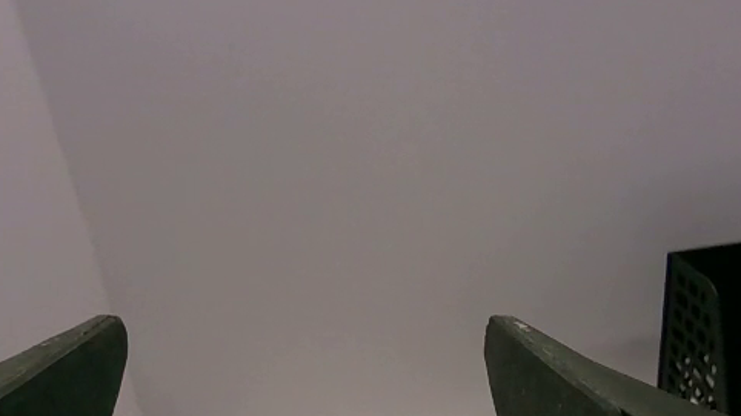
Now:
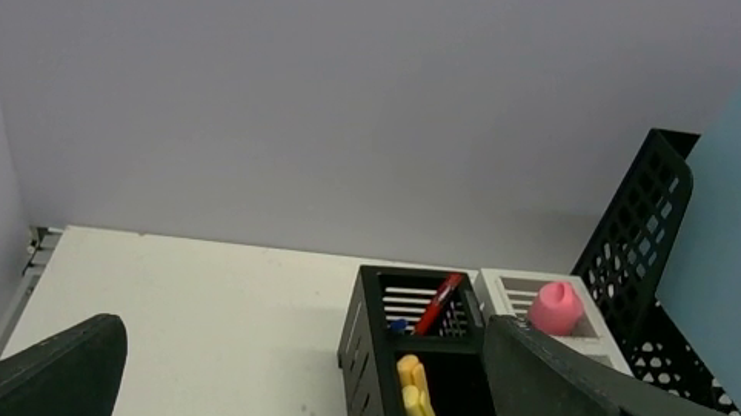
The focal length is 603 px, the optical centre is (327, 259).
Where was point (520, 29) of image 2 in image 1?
[525, 204]
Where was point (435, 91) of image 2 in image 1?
[473, 271]
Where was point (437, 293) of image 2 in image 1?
out of view
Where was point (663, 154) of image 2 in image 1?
[685, 272]
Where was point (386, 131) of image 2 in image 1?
[442, 314]
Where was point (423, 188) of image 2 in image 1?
hidden
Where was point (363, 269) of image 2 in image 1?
out of view
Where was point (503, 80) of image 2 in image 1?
[527, 246]
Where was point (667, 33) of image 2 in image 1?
[654, 169]
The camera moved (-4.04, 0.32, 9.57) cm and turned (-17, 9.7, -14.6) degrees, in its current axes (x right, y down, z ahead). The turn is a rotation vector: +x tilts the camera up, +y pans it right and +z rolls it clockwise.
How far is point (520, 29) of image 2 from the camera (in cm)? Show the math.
Match in image 1: (525, 204)
Lens distortion: small
With the camera's turn undone = (525, 204) rotated by (17, -9.7, 14.6) degrees = (456, 63)
Parallax in x = 456 - 520 = -64 px
Pixels from centre = 456 - 327 = 129 px
Depth = (focal length × move right - pixels from centre × move ahead) / parallax = (603 × (-4.04) - 129 × 9.57) / (-64) = (-2436.12 - 1234.53) / (-64) = -3670.65 / (-64) = 57.4 cm
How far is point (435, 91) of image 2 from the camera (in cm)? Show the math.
Match in image 1: (473, 271)
Lens distortion: small
With the camera's turn undone = (473, 271) rotated by (17, -9.7, 14.6) degrees = (387, 116)
Parallax in x = 387 - 435 = -48 px
Pixels from centre = 387 - 327 = 60 px
Depth = (focal length × move right - pixels from centre × move ahead) / parallax = (603 × (-4.04) - 60 × 9.57) / (-48) = (-2436.12 - 574.2) / (-48) = -3010.32 / (-48) = 62.7 cm
